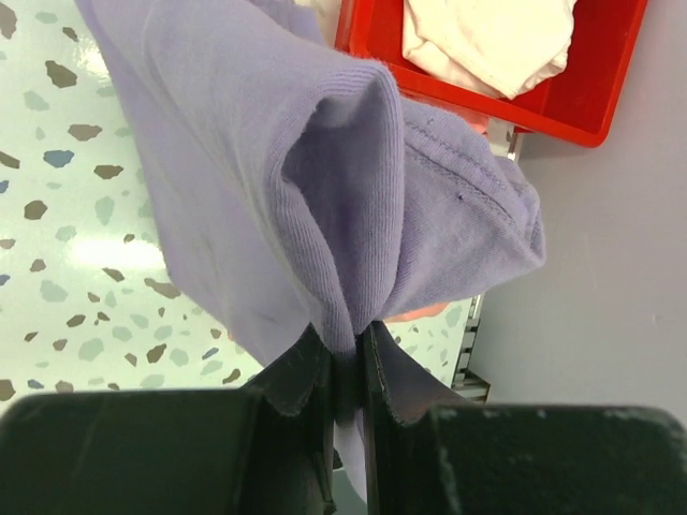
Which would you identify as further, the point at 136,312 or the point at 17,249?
the point at 136,312

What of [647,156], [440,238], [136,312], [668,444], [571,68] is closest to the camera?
[668,444]

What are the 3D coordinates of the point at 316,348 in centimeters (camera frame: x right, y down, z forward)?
(-0.9, 2.0, 10.2)

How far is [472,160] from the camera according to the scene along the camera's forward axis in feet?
0.447

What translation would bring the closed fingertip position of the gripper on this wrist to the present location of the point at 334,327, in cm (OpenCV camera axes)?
(-0.3, -0.1, -3.8)

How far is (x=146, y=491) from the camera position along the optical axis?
0.095 ft

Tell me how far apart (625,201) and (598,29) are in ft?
0.575

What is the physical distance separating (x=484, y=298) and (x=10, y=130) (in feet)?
1.676

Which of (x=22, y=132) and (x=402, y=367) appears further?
(x=22, y=132)

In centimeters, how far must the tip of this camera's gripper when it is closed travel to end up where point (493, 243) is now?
5.7

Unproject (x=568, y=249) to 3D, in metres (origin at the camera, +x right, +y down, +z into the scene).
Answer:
(0.238, -0.016, 0.461)

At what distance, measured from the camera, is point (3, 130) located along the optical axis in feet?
0.932

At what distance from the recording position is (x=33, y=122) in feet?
0.951

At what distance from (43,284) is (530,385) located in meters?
0.496

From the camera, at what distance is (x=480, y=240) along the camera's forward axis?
149mm

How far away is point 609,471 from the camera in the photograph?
0.030 m

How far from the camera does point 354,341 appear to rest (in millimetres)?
115

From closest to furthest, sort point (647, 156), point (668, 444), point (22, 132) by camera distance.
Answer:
1. point (668, 444)
2. point (22, 132)
3. point (647, 156)

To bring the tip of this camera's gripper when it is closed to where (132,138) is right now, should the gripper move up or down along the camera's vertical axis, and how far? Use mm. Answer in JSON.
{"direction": "up", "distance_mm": 113}

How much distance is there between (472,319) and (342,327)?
1.500ft

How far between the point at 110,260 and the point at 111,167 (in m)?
0.072

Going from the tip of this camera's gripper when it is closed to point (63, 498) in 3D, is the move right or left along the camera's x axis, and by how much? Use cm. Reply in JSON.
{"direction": "left", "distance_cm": 1.9}

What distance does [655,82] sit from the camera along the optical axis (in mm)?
395

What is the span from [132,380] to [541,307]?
17.00 inches

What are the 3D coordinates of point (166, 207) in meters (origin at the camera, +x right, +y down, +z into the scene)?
(-0.127, -0.039, 0.287)

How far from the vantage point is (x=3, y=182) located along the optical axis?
0.292 meters

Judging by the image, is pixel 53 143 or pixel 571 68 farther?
pixel 571 68
